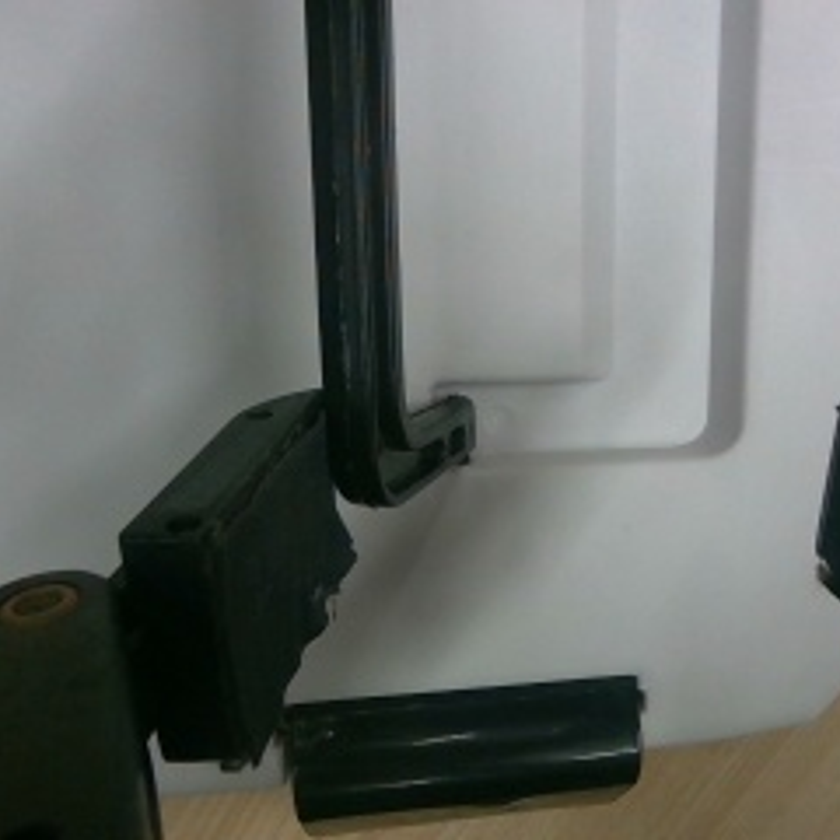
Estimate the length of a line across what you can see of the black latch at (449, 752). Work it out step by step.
True size ≈ 6.7 cm
Edge pixels: (289, 772), (640, 729)
Size in pixels = √((640 − 289)² + (772 − 729)²) = 354 px
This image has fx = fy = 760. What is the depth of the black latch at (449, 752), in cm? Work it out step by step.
Depth = focal length × true size / size in pixels = 760 × 6.7 / 354 = 14.4 cm
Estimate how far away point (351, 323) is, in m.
0.084
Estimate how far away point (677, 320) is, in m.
0.146
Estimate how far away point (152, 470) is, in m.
0.136
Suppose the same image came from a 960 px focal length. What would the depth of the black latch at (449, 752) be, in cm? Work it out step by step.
Depth = focal length × true size / size in pixels = 960 × 6.7 / 354 = 18.2 cm
